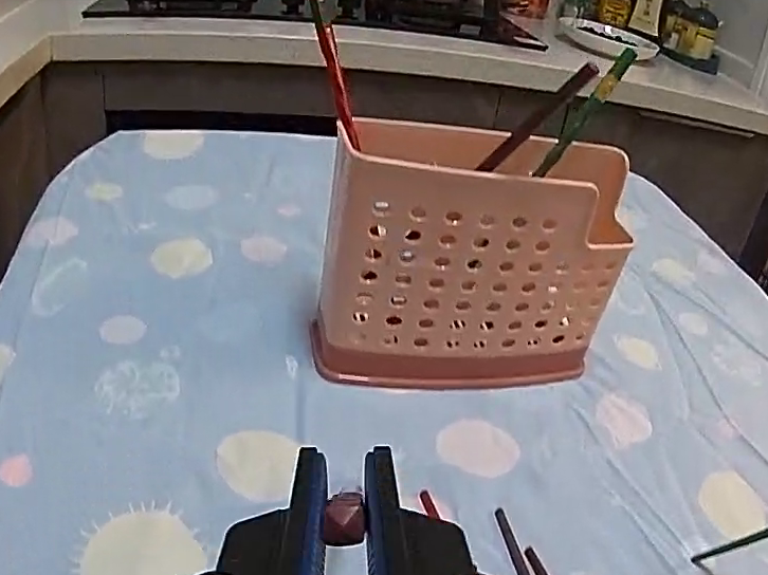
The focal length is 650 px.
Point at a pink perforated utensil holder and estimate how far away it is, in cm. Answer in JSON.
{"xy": [471, 288], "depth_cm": 36.3}
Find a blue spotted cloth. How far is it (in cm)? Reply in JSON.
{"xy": [175, 351], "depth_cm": 39.2}
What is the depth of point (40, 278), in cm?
43.1
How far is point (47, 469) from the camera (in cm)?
30.4
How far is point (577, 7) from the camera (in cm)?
126.2
